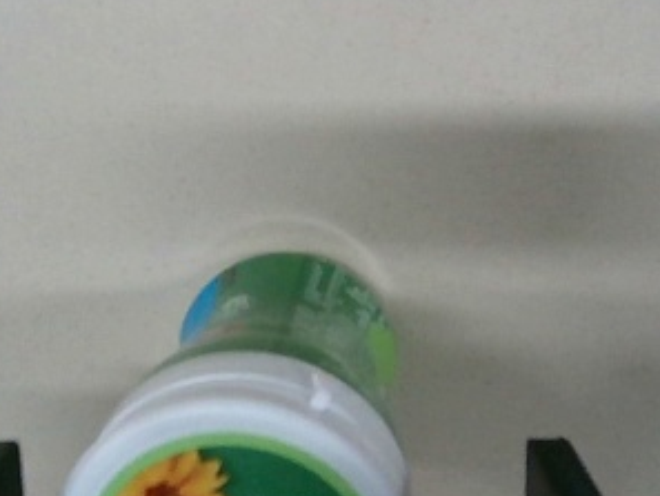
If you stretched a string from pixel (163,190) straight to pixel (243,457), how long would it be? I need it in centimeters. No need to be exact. 9 centimeters
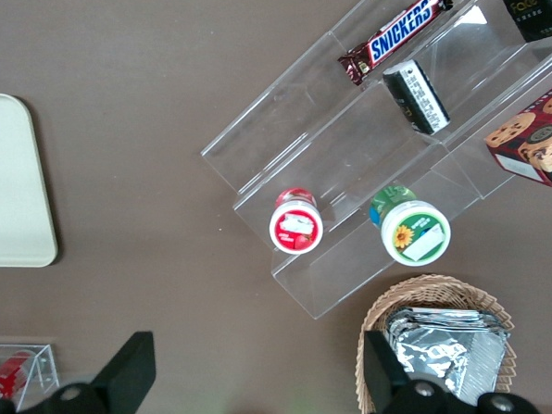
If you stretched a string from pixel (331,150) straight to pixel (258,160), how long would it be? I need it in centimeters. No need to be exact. 10 centimeters
